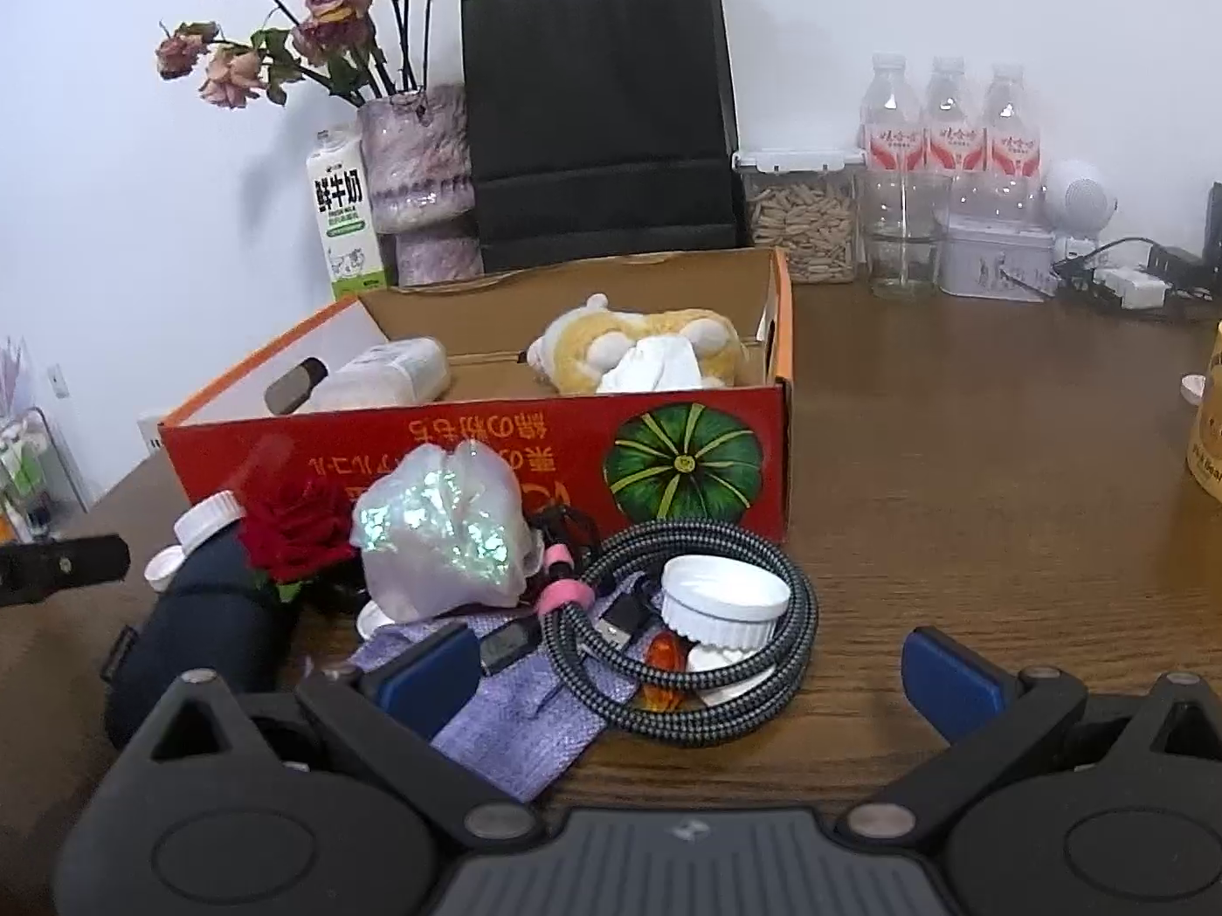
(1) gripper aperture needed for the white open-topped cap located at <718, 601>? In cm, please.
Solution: Around 3.8 centimeters
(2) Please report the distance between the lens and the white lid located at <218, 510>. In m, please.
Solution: Around 0.246 meters
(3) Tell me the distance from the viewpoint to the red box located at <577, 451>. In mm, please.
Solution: Around 240 millimeters
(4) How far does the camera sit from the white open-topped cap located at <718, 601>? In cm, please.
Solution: Around 19.6 centimeters
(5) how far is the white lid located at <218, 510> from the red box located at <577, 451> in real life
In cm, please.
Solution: Around 18.3 centimeters
